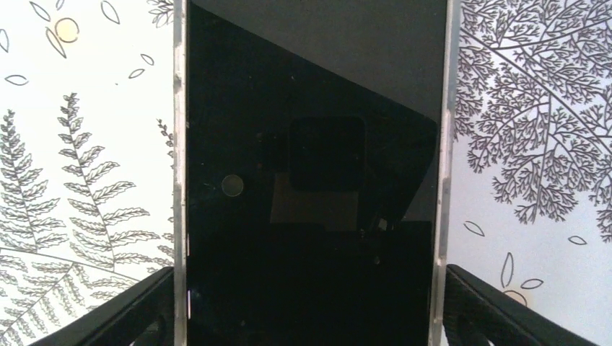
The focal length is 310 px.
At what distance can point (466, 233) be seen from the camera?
3.80 inches

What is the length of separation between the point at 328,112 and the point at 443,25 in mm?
42

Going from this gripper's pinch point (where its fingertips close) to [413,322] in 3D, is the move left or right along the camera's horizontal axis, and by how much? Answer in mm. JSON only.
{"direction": "right", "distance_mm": 30}

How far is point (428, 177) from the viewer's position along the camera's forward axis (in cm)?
9.1

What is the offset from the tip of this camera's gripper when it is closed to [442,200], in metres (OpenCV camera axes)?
(0.040, -0.026, 0.001)

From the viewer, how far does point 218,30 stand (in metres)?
0.089

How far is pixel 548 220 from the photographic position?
0.096 metres

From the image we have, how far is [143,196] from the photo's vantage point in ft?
0.313

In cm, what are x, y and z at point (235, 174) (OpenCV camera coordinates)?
(-2.1, -0.1, 9.0)

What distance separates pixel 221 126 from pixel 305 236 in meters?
0.040

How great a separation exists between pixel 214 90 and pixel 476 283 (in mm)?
87

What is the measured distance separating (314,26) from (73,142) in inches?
3.20

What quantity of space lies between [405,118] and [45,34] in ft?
0.364

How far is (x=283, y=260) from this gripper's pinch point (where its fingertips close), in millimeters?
13

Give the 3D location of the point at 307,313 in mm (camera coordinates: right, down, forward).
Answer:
(0, 41, 93)

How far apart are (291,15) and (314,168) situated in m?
0.044

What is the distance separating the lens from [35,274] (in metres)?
0.097

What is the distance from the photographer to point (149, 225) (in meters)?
0.096

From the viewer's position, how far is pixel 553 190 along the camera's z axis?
96 mm

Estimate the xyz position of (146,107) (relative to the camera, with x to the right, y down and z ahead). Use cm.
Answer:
(-4.9, -2.1, 9.4)

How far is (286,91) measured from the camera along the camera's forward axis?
8.9 centimetres
